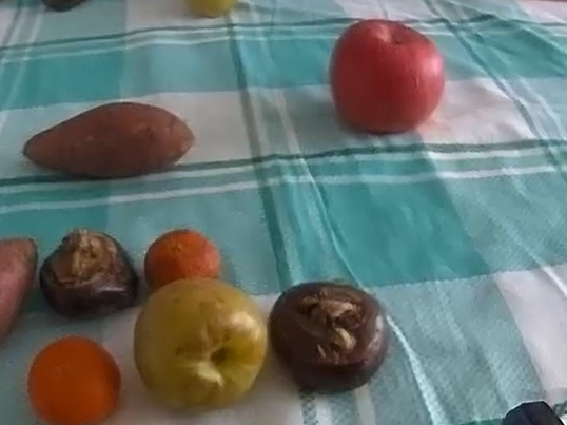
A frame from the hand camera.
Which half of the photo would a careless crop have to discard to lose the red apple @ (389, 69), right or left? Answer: right
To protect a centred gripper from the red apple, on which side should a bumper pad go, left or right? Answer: right
